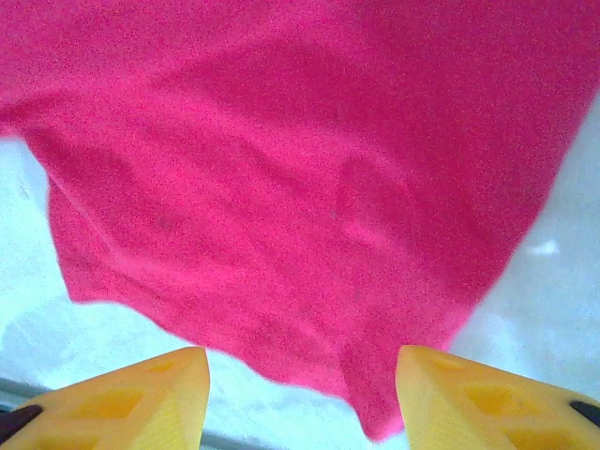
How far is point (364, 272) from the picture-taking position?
0.471 ft

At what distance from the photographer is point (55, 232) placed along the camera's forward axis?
0.631 feet

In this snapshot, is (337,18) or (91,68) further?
(91,68)

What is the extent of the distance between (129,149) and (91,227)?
0.05 metres

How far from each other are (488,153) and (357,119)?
0.136 ft

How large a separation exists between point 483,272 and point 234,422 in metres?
0.17

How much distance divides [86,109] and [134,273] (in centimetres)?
8.1

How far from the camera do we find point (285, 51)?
11.9cm

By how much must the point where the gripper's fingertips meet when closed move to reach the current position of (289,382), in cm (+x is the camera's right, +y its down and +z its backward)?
(-0.5, 4.3, -9.1)

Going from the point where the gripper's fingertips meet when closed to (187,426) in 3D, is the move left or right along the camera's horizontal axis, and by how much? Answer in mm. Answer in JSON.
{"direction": "left", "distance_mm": 24}

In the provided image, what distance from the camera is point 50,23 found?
141 mm

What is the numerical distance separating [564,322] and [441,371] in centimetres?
8.3

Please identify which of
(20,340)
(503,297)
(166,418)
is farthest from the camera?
(20,340)

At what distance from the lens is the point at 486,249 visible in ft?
0.41

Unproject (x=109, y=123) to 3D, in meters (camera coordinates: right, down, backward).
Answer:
(-0.078, -0.043, -0.154)

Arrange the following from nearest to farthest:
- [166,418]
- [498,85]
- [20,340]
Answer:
[166,418]
[498,85]
[20,340]

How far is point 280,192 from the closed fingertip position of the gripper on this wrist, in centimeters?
6.9

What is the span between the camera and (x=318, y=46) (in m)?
0.12

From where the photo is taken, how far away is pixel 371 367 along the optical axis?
160 millimetres

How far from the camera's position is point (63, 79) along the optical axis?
150 millimetres

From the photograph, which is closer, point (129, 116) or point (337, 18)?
point (337, 18)

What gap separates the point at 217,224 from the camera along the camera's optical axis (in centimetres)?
15.8

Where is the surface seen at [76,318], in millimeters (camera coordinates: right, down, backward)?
(-137, 57, -228)

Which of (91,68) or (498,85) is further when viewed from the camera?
(91,68)

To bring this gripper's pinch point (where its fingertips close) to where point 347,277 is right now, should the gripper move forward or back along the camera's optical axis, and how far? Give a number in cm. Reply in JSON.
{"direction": "forward", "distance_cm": 5.5}

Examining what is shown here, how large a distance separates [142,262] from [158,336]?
5.0 centimetres

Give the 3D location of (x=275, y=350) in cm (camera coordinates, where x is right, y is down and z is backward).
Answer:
(-1.0, 6.0, -17.8)
